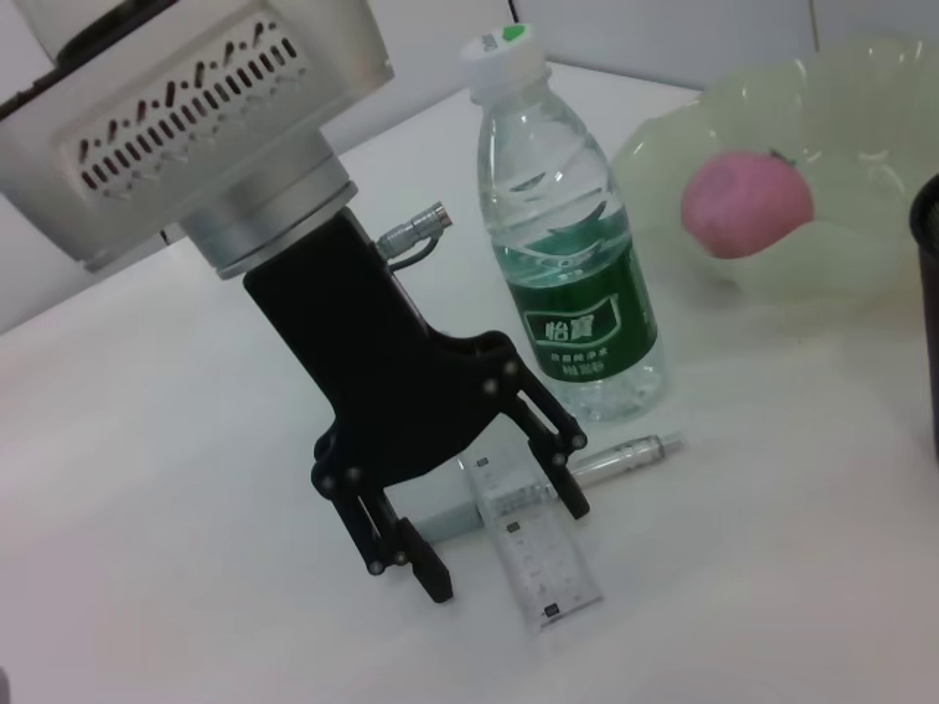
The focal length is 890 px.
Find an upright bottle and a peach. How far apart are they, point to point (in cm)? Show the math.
Upright bottle: at (570, 250), depth ≈ 36.7 cm
Peach: at (746, 204), depth ≈ 44.6 cm
Gap in the image plane ≈ 10.1 cm
Depth gap = 44.6 − 36.7 = 7.9 cm
Straight-line distance = √(gap in the image plane² + depth gap²) = √(10.1² + 7.9²) = 12.8 cm
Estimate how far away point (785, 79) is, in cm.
54.1
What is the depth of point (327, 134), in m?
0.876
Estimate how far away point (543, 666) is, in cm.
32.7
